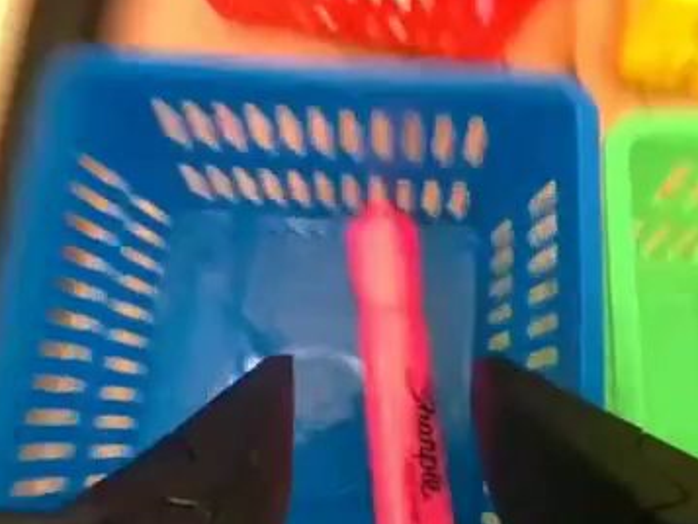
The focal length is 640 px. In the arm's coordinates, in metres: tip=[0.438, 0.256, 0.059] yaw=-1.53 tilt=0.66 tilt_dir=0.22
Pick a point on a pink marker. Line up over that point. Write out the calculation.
Pink marker: at (390, 388)
Where the gripper would land: (399, 408)
Gap right in the picture: about -0.002 m
Gap up in the picture: about 0.005 m
Picture right, in the arm's axes = (cos(yaw), sin(yaw)) = (cos(-1.53), sin(-1.53)) = (0.041, -0.999)
Picture up, in the arm's axes = (-sin(yaw), cos(yaw)) = (0.999, 0.041)
Move = gap right * picture right + gap up * picture up = -0.002 * (0.041, -0.999) + 0.005 * (0.999, 0.041) = (0.005, 0.002) m
Goal = tip + move = (0.438, 0.256) + (0.005, 0.002) = (0.443, 0.258) m
Distance to move = sqrt(0.005^2 + 0.002^2) = 0.005 m
Lined up already (within 0.02 m)? 0.005 < 0.02, so yes
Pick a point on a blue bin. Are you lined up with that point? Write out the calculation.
Blue bin: at (94, 311)
Where the gripper would land: (399, 408)
Gap right in the picture: about -0.070 m
Gap up in the picture: about 0.022 m
Picture right, in the arm's axes = (cos(yaw), sin(yaw)) = (cos(-1.53), sin(-1.53)) = (0.041, -0.999)
Picture up, in the arm's axes = (-sin(yaw), cos(yaw)) = (0.999, 0.041)
Move = gap right * picture right + gap up * picture up = -0.070 * (0.041, -0.999) + 0.022 * (0.999, 0.041) = (0.019, 0.071) m
Goal = tip + move = (0.438, 0.256) + (0.019, 0.071) = (0.457, 0.327) m
Distance to move = sqrt(0.019^2 + 0.071^2) = 0.073 m
Lined up (within 0.02 m)? 0.073 >= 0.02, so no
